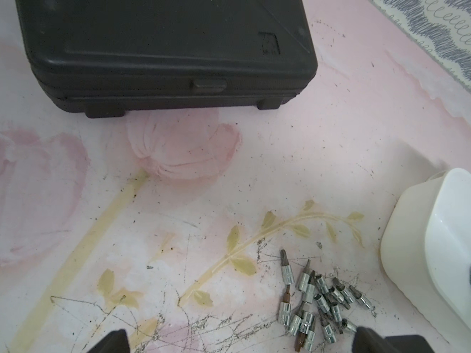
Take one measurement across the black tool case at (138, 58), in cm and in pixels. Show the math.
Actual size ≈ 22.0 cm
Opposite edges: (28, 58), (315, 58)
Size in pixels = 315 - 28 = 287 px
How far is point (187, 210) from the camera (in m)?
0.23
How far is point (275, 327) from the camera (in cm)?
24.3
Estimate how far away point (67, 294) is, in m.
0.18
